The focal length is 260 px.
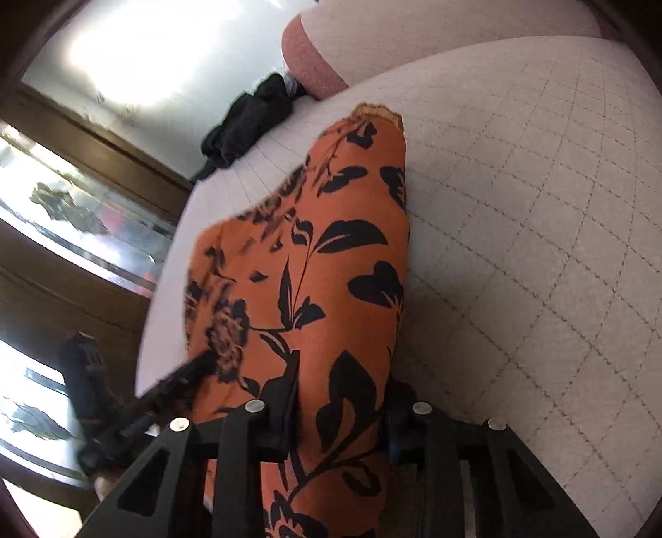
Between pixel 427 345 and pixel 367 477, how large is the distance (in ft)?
0.238

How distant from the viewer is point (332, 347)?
8.8 centimetres

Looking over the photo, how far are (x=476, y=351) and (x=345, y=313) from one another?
6.8cm

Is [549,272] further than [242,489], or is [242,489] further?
[549,272]

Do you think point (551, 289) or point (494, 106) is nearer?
point (551, 289)

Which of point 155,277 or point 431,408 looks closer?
point 431,408

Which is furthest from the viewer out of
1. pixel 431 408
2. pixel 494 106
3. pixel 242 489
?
pixel 494 106

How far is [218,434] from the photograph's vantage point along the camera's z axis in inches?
2.64

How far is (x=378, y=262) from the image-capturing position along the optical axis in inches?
3.95

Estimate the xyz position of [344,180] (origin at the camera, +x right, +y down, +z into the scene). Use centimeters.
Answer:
(0.4, -5.2, 11.2)

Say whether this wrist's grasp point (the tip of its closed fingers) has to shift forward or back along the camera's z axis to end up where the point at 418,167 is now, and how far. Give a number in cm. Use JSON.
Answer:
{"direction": "forward", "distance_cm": 4.3}

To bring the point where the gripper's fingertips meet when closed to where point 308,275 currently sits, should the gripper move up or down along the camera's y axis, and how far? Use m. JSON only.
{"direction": "up", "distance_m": 0.043}

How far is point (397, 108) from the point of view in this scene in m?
0.226

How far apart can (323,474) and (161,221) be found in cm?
119.9

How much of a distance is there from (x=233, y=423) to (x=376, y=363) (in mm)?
53

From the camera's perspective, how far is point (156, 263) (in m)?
0.898

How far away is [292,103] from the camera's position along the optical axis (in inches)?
17.96

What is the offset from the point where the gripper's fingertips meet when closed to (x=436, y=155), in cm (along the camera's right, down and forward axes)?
(7.6, -14.0, 3.6)

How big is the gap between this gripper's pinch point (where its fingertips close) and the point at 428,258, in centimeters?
7.8

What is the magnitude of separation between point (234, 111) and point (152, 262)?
78.4cm

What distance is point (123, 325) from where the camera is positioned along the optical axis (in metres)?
0.762

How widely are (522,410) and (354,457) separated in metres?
0.077

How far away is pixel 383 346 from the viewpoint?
0.302 ft

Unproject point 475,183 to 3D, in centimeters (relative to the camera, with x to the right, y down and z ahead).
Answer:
(9.0, -7.0, 13.8)

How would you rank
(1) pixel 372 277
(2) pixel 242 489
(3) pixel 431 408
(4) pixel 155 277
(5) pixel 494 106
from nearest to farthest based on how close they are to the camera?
(2) pixel 242 489 → (3) pixel 431 408 → (1) pixel 372 277 → (5) pixel 494 106 → (4) pixel 155 277

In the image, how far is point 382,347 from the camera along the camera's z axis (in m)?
0.092

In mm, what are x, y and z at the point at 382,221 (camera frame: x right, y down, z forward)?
(20, -30, 107)
